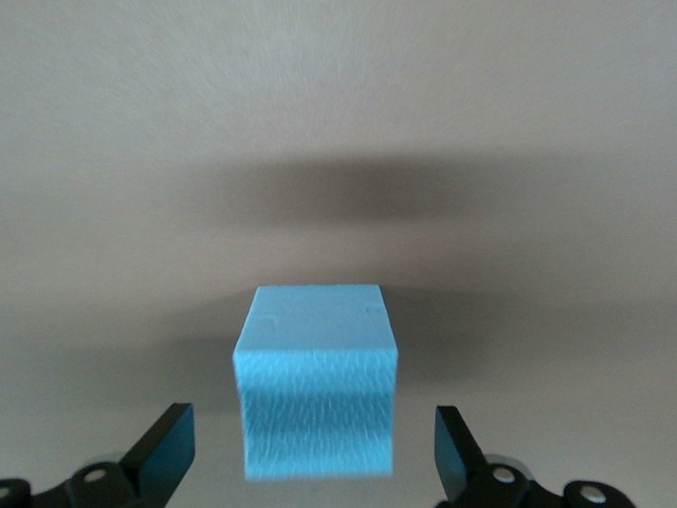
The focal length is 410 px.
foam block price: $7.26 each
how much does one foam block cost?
one foam block costs $7.26.
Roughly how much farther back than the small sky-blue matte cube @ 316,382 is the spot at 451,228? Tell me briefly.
It's 5.9cm deeper.
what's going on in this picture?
a light blue block with a textured front sits on a plain greyish surface, with two black gripper fingers reaching in from the bottom corners.
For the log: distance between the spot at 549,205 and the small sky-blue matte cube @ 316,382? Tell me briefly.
Straight line: 14.4cm.
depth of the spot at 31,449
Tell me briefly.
Close to 23.7cm.
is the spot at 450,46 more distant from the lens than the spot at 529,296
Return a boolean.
False
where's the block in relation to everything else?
the block is on the plain grey surface, ahead of and between the two gripper fingers.
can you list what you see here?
a blue block, two black gripper fingers, a plain grey surface, some shadows
